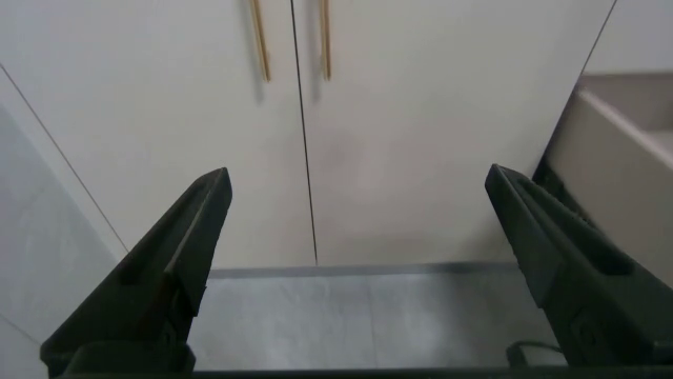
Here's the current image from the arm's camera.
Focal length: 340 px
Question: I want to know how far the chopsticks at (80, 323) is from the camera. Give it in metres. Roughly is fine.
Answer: not found

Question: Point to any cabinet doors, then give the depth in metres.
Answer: (421, 137), 0.57m

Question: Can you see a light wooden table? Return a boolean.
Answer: false

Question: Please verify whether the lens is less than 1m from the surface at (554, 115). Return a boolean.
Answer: true

